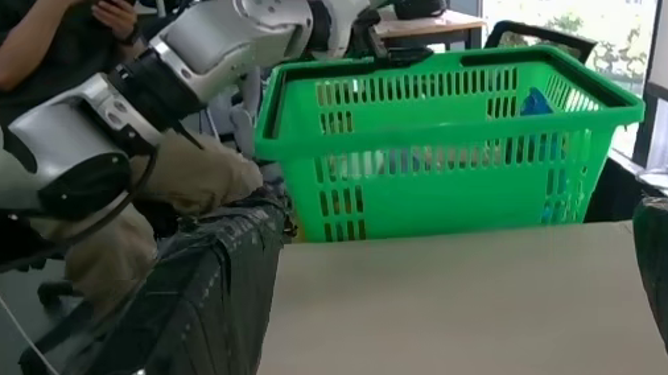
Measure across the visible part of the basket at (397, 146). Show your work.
Actual size: about 35.6 cm
Endpoints: (260, 157), (615, 130)
Size in pixels = sqrt((615 - 260)^2 + (157 - 130)^2) = 356 px
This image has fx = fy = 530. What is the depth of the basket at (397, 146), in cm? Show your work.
Depth = focal length * actual size / size in pixels = 530 * 35.6 / 356 = 53.0 cm
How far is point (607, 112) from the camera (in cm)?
52.2
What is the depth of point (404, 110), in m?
0.778
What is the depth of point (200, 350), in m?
0.063
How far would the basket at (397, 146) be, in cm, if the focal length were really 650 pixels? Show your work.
Depth = focal length * actual size / size in pixels = 650 * 35.6 / 356 = 65.0 cm
